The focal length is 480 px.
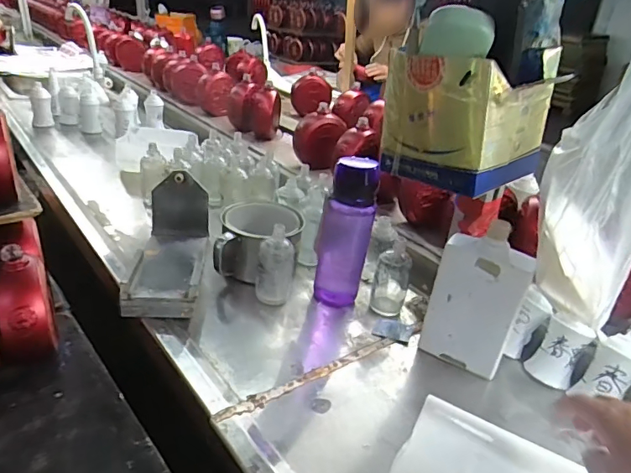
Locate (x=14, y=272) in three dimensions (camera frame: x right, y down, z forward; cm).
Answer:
(-37.0, 4.5, 57.7)

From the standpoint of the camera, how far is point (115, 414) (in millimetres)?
568

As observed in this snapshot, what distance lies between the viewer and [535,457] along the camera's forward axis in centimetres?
52.5

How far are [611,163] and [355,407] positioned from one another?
0.379 meters

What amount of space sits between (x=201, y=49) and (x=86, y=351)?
5.968 ft

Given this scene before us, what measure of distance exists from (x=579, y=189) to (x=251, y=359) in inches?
17.16

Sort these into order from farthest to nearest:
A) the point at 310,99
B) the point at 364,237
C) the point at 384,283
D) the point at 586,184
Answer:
the point at 310,99, the point at 384,283, the point at 364,237, the point at 586,184

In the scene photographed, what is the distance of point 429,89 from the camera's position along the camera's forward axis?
48.5 cm

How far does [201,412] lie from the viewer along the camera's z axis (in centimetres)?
54.5

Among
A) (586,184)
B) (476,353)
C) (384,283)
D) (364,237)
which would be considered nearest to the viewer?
(586,184)

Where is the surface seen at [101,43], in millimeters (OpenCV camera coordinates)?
(-951, -861, 2103)

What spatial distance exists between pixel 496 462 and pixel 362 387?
16.8 cm

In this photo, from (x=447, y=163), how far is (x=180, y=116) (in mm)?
1163

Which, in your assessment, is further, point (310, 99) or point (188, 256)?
point (310, 99)

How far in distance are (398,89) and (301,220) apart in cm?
33.1

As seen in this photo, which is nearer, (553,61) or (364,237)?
(553,61)

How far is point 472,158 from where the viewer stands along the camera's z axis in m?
0.493

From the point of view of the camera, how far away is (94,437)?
54.0cm

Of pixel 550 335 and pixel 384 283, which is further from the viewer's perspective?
pixel 384 283

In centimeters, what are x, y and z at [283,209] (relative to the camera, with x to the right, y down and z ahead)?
(-5.4, -4.5, 79.4)

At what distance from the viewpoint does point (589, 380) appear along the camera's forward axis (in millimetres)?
632

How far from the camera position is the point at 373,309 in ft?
2.533

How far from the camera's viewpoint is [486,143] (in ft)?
1.591
